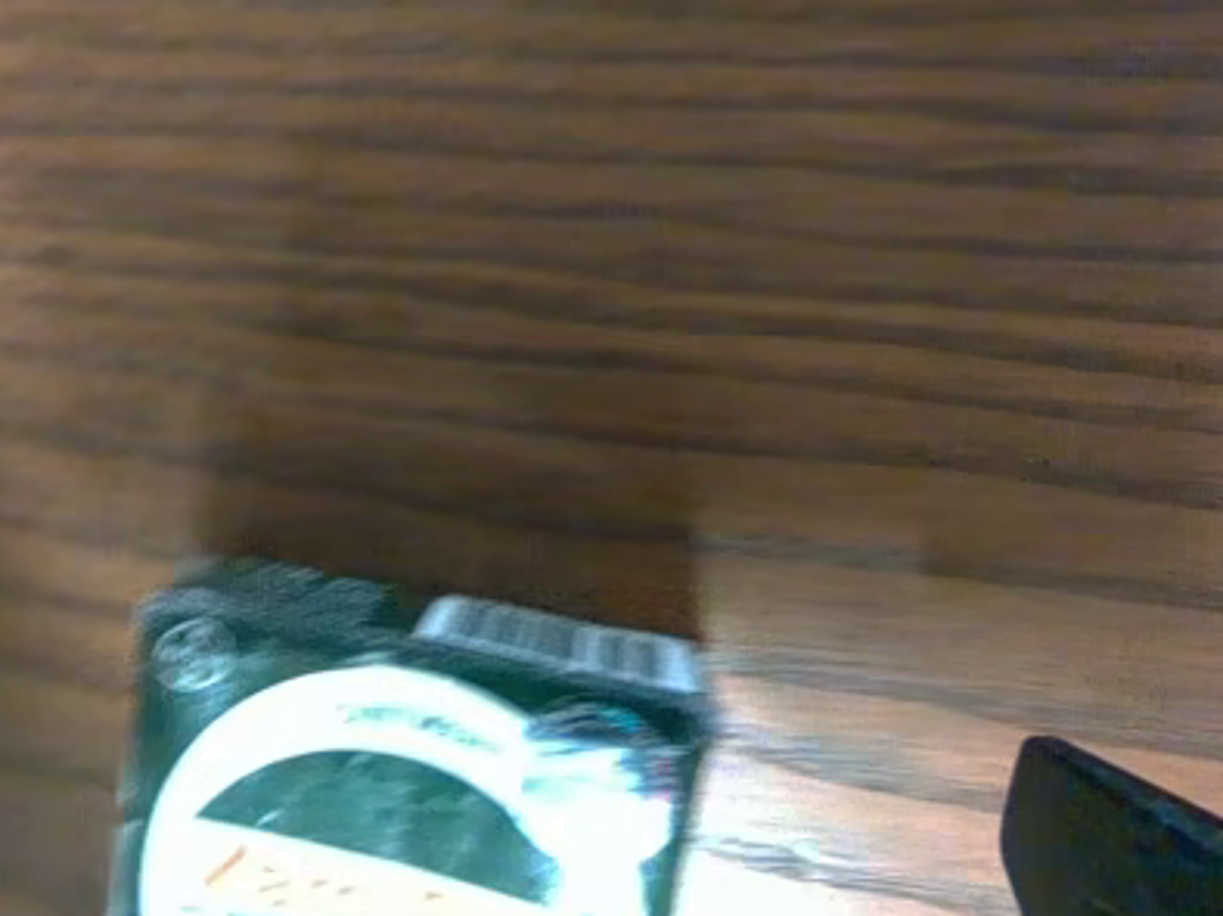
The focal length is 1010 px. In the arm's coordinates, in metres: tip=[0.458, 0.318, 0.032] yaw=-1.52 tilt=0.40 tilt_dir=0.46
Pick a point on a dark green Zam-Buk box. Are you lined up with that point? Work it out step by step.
Dark green Zam-Buk box: pixel (414, 762)
Where the gripper would land: (475, 827)
Gap right in the picture: about -0.007 m
Gap up in the picture: about 0.007 m
Picture right, in the arm's axes = (cos(yaw), sin(yaw)) = (cos(-1.52), sin(-1.52)) = (0.051, -0.999)
Picture up, in the arm's axes = (-sin(yaw), cos(yaw)) = (0.999, 0.051)
Move = gap right * picture right + gap up * picture up = -0.007 * (0.051, -0.999) + 0.007 * (0.999, 0.051) = (0.007, 0.007) m
New position = tip + move = (0.458, 0.318) + (0.007, 0.007) = (0.465, 0.325) m
Length of the move = sqrt(0.007^2 + 0.007^2) = 0.010 m
Lined up (within 0.02 m)? 0.010 < 0.02, so yes
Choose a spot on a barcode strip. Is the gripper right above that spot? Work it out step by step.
Barcode strip: pixel (510, 631)
Where the gripper would land: (475, 827)
Gap right in the picture: about 0.002 m
Gap up in the picture: about 0.018 m
Picture right, in the arm's axes = (cos(yaw), sin(yaw)) = (cos(-1.52), sin(-1.52)) = (0.051, -0.999)
Picture up, in the arm's axes = (-sin(yaw), cos(yaw)) = (0.999, 0.051)
Move = gap right * picture right + gap up * picture up = 0.002 * (0.051, -0.999) + 0.018 * (0.999, 0.051) = (0.018, -0.001) m
New position = tip + move = (0.458, 0.318) + (0.018, -0.001) = (0.476, 0.317) m
Length of the move = sqrt(0.018^2 + (-0.001)^2) = 0.018 m
Lined up (within 0.02 m)? 0.018 < 0.02, so yes
